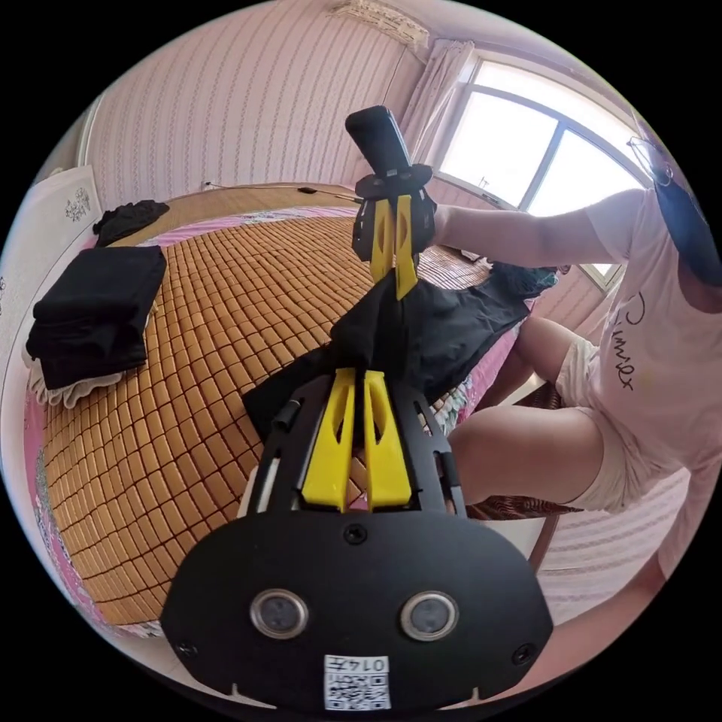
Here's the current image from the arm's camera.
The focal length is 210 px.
Q1. How far back from the lens is pixel 228,386 in cm? Roughly is fine. Digits only.
A1. 28

Q2. How far is pixel 359,464 away from pixel 210,463 in cm? Roughly is fine. Digits only.
A2. 20

Q3. What's the range from the camera to pixel 210,463 in cm? Roughly is fine. Digits only.
A3. 22

Q4. Which is further into the scene, pixel 359,464 or pixel 272,202?
A4. pixel 272,202

Q5. ok so pixel 240,221 and pixel 453,353, which one is further away from the camera in this shot
A5. pixel 240,221

Q6. What's the distance between pixel 445,193 and pixel 272,202 in cm? Roughly is fine. Digits only.
A6. 184

Q7. Guess how far pixel 445,193 is from the lens. [cm] Roughly is fine. Digits only.
A7. 169

